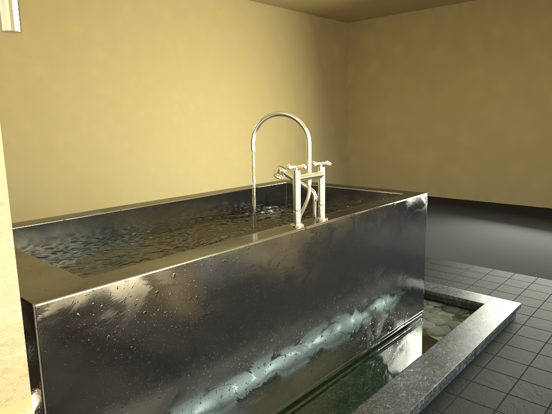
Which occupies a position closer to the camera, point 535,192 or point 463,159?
point 535,192

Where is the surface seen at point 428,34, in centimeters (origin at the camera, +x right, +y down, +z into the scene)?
(216, -234, 677)

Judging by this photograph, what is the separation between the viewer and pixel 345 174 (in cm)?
802

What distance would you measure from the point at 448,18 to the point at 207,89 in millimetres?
3489

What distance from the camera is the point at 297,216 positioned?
6.30 ft

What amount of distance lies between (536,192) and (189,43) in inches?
184

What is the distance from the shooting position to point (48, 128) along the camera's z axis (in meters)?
4.39

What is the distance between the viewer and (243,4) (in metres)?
5.99

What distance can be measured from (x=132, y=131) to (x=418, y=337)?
366 cm

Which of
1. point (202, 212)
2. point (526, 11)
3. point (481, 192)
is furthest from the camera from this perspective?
point (481, 192)

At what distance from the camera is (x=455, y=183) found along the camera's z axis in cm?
679

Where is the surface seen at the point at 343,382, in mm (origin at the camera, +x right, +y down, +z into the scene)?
(302, 816, 2134)

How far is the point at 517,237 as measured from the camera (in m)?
4.63

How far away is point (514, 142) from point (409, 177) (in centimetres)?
156

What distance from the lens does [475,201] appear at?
6.56 meters

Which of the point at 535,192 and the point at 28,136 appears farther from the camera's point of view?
the point at 535,192

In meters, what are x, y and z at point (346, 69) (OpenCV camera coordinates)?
(1.15, -2.11, 7.75)

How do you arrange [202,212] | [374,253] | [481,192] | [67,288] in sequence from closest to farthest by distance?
[67,288]
[374,253]
[202,212]
[481,192]

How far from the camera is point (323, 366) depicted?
6.88 feet

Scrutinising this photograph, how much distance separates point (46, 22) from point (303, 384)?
3940mm

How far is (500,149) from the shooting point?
632 centimetres

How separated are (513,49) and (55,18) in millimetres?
5297
